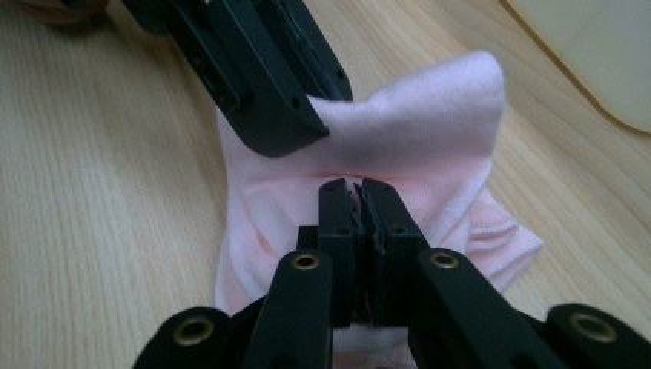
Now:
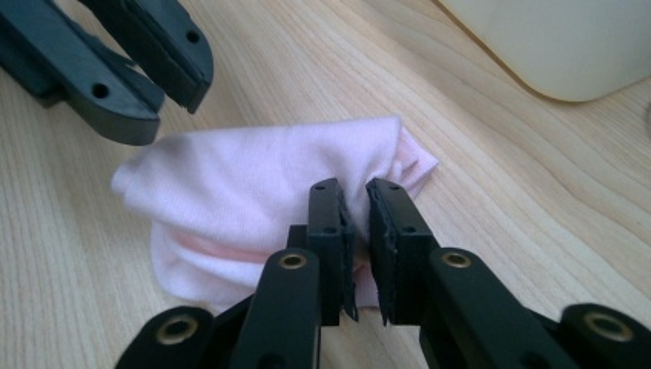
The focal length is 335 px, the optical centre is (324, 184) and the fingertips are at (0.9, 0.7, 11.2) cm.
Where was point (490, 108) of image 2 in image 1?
[565, 132]
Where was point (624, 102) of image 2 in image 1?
out of view
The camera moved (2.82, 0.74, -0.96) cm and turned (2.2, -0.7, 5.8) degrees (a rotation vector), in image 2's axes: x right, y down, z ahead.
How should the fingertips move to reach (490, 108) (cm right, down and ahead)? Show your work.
In image 1: (565, 132)
Lens distortion: small
With the camera's turn undone = (565, 132) rotated by (-2.2, 0.7, -5.8) degrees = (564, 120)
Shift in x = 564 - 490 = 74 px
Pixels from centre = 564 - 324 = 240 px
Depth = (focal length * move right - pixels from centre * move ahead) / shift = (335 * 2.82 - 240 * (-0.96)) / 74 = (944.7 - (-230.4)) / 74 = 1175.1 / 74 = 15.9 cm
Right of the camera = (x - centre x) * depth / focal length = (490 - 324) * 15.9 / 335 = 7.9 cm
Down from the camera = (y - centre y) * depth / focal length = (108 - 184) * 15.9 / 335 = -3.6 cm
Offset = (right, down, depth) - fingertips = (7.9, -3.6, 15.9) - (0.9, 0.7, 11.2) = (7.0, -4.3, 4.7) cm
Between the fingers? no
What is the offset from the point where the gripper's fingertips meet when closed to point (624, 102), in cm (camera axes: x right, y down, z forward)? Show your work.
In image 1: out of view, so can't triangulate
Estimated depth ≈ 16.1 cm
Right of the camera = (x - centre x) * depth / focal length = (624 - 324) * 16.1 / 335 = 14.4 cm
Down from the camera = (y - centre y) * depth / focal length = (102 - 184) * 16.1 / 335 = -3.9 cm
Offset = (right, down, depth) - fingertips = (14.4, -3.9, 16.1) - (0.9, 0.7, 11.2) = (13.5, -4.6, 4.9) cm
Between the fingers? no
